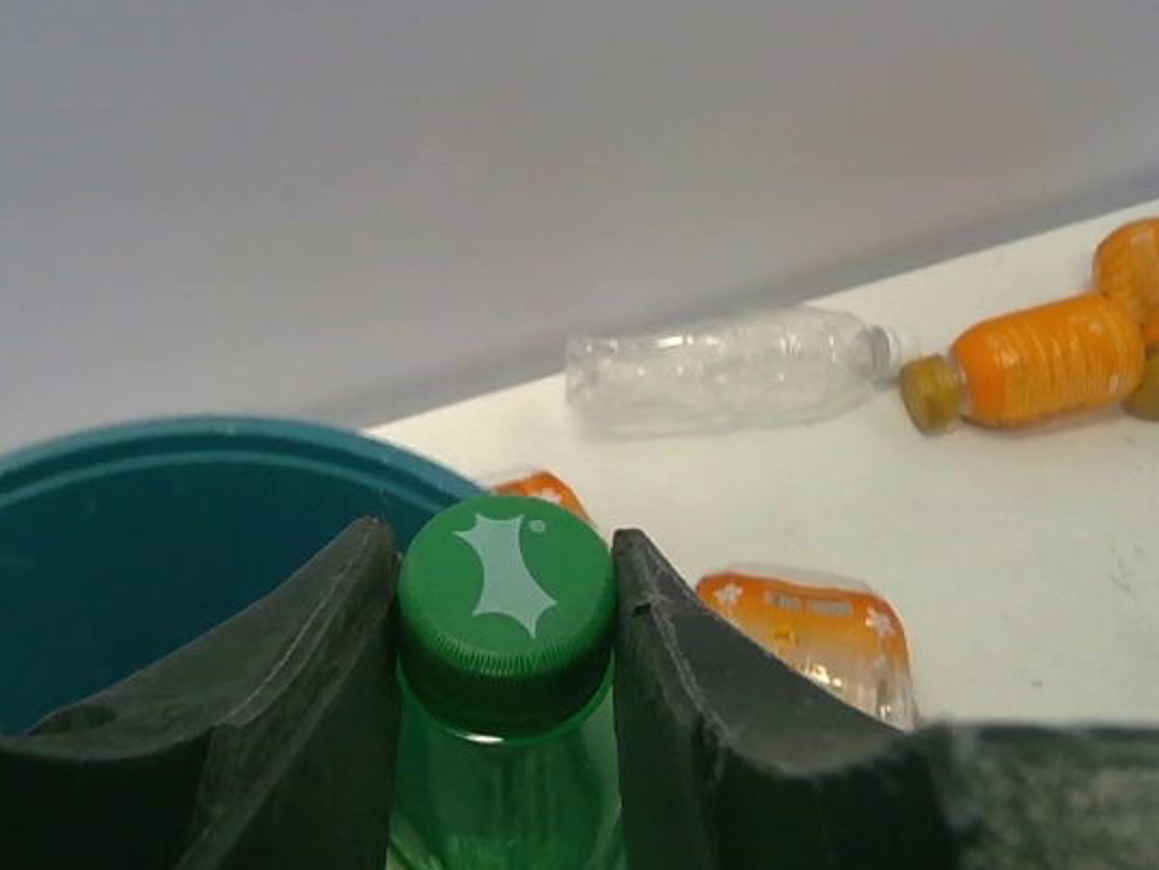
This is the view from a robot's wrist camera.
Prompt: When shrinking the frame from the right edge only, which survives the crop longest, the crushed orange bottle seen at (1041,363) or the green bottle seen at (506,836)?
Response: the green bottle

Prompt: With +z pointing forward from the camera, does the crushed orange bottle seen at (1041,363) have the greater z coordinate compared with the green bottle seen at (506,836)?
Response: yes

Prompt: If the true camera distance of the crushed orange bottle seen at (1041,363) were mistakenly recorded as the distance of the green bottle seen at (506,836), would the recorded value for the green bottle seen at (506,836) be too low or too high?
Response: too high

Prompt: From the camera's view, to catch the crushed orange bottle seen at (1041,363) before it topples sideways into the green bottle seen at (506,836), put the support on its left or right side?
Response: left

